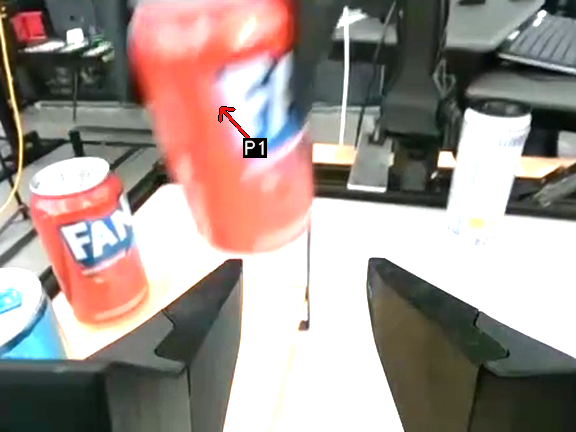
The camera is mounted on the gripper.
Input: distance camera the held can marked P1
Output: 5.8 inches.
